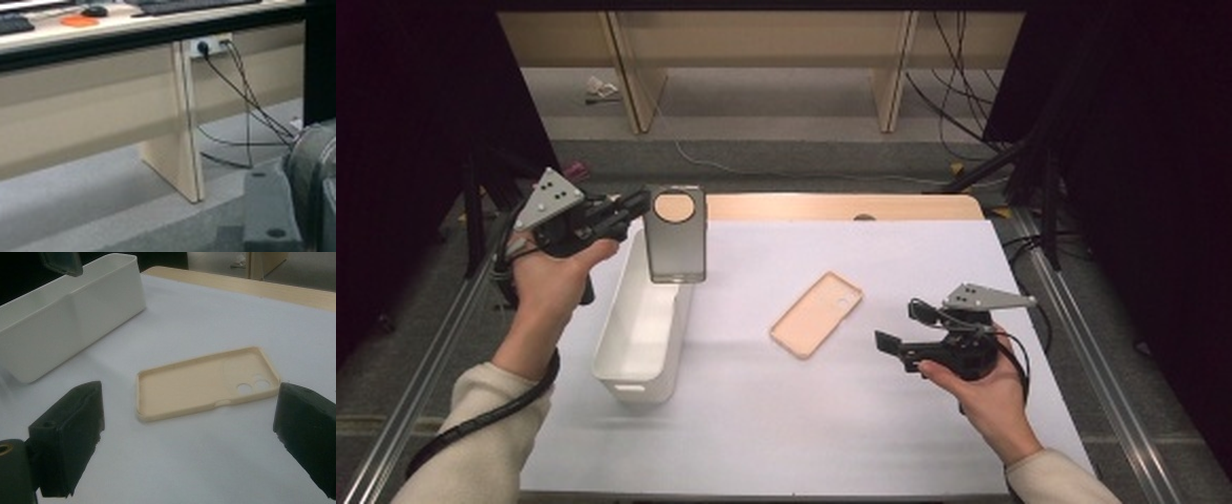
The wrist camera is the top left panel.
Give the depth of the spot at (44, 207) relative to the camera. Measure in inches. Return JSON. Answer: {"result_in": 84.0}
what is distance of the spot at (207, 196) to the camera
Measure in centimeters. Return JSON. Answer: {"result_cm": 197.3}
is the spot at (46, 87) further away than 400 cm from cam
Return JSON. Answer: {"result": false}
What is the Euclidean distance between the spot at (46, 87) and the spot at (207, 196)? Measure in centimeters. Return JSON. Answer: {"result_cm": 77.2}
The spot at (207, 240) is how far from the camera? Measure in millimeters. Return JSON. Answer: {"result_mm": 1715}
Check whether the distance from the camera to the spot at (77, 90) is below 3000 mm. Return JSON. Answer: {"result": true}
